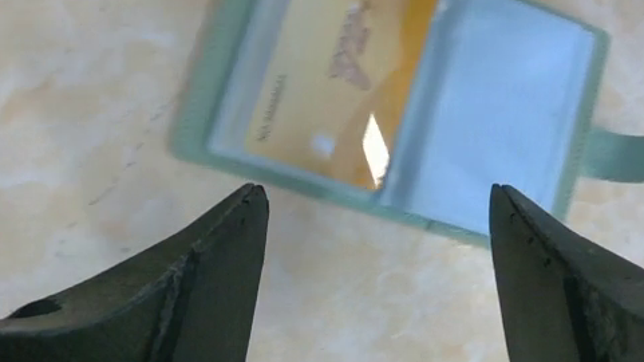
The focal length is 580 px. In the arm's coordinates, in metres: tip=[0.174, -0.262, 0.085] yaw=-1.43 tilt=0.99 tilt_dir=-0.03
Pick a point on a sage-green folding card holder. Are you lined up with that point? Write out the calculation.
Sage-green folding card holder: pixel (490, 125)
Going straight down, the gripper lands at: (331, 195)
Offset right in the image ≈ 0.063 m
Offset up in the image ≈ 0.027 m
Image right, in the arm's axes = (cos(yaw), sin(yaw)) = (cos(-1.43), sin(-1.43)) = (0.140, -0.990)
Image up, in the arm's axes = (-sin(yaw), cos(yaw)) = (0.990, 0.140)
Move = offset right · image right + offset up · image up = 0.063 · (0.140, -0.990) + 0.027 · (0.990, 0.140) = (0.036, -0.059) m
Target = tip + move = (0.174, -0.262) + (0.036, -0.059) = (0.210, -0.321) m
Distance to move = √(0.036² + (-0.059)²) = 0.069 m
Lined up (within 0.02 m)? 0.069 ≥ 0.02, so no
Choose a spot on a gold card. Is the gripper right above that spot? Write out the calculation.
Gold card: pixel (336, 85)
Going straight down, the gripper lands at: (331, 195)
Offset right in the image ≈ 0.001 m
Offset up in the image ≈ 0.040 m
Image right, in the arm's axes = (cos(yaw), sin(yaw)) = (cos(-1.43), sin(-1.43)) = (0.140, -0.990)
Image up, in the arm's axes = (-sin(yaw), cos(yaw)) = (0.990, 0.140)
Move = offset right · image right + offset up · image up = 0.001 · (0.140, -0.990) + 0.040 · (0.990, 0.140) = (0.040, 0.005) m
Target = tip + move = (0.174, -0.262) + (0.040, 0.005) = (0.214, -0.257) m
Distance to move = √(0.040² + 0.005²) = 0.040 m
Lined up (within 0.02 m)? 0.040 ≥ 0.02, so no
